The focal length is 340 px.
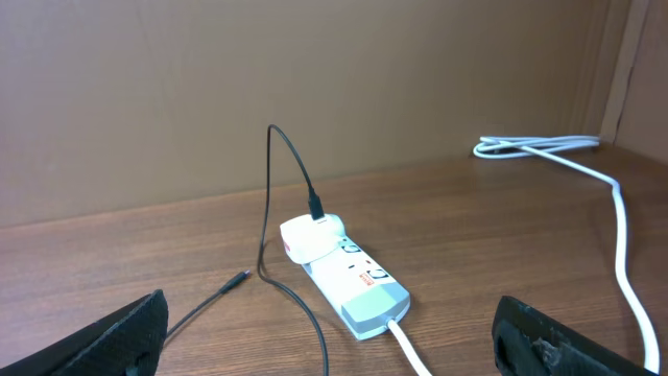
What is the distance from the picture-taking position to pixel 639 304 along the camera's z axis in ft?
0.952

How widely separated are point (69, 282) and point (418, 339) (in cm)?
45.1

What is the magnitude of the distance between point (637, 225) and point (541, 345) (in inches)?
17.71

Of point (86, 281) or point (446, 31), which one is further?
point (446, 31)

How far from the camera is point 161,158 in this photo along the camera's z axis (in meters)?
0.604

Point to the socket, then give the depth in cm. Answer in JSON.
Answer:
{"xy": [350, 282], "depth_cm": 33.7}

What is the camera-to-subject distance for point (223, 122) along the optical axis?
0.586 meters

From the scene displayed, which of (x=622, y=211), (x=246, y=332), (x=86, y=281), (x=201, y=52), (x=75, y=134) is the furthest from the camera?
(x=75, y=134)

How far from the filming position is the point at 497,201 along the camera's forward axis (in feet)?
1.589

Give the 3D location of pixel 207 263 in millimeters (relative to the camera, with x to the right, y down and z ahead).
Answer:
(-162, 100, 443)

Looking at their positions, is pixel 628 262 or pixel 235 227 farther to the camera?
pixel 235 227

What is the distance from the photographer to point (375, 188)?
57.2 cm

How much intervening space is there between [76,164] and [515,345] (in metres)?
0.720

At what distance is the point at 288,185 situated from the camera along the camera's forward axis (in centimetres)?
63.2

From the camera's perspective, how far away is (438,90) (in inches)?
23.29

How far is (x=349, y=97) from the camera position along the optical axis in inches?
23.06

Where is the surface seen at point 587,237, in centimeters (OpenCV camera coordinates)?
(29.5, 5.8, 38.6)
